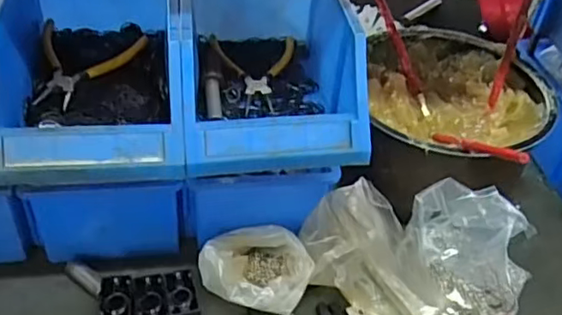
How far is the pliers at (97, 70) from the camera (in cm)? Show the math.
Edges: (43, 27), (147, 45)
Real span across the view ≈ 10.3 cm
Apparent span = √((147 − 43)² + (45 − 27)²) = 106 px
Focal length ≈ 600 px
Distance = focal length × real span ÷ apparent span = 600 × 10.3 ÷ 106 = 58.3 cm
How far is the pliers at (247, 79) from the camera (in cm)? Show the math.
Edges: (209, 44), (295, 44)
Real span across the view ≈ 9.0 cm
Apparent span = 295 − 209 = 86 px
Distance = focal length × real span ÷ apparent span = 600 × 9.0 ÷ 86 = 62.8 cm
